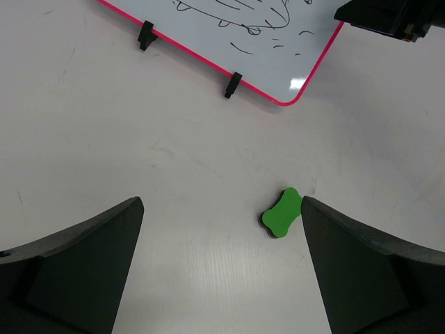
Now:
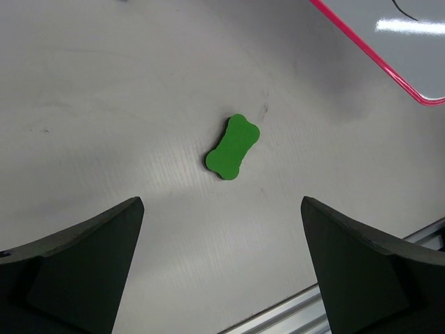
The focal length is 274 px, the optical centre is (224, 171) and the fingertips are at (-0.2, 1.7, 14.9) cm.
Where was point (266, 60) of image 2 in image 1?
[317, 156]
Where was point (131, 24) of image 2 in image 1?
[226, 112]
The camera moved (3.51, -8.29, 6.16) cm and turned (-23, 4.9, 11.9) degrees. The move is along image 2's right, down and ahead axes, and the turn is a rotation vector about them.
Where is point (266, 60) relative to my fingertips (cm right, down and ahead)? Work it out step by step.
Same point in image 1: (317, 156)
Lens distortion: small
Without the rotation = (317, 156) rotated by (23, -4.9, -11.9) degrees = (283, 20)
Disparity in y = 20 - 60 = -40 px
Pixels from centre = 20 - 171 = -151 px
Depth = (focal length × move down - pixels from centre × move ahead) / disparity = (274 × (-8.29) - (-151) × 6.16) / (-40) = (-2271.46 - (-930.16)) / (-40) = -1341.3 / (-40) = 33.5 cm
Right of the camera ≈ 5.3 cm
Down from the camera ≈ -13.6 cm
From the fingertips = (right, down, depth) - fingertips = (5.3, -13.6, 33.5) - (-0.2, 1.7, 14.9) = (5.5, -15.3, 18.6) cm
Between the fingers? no
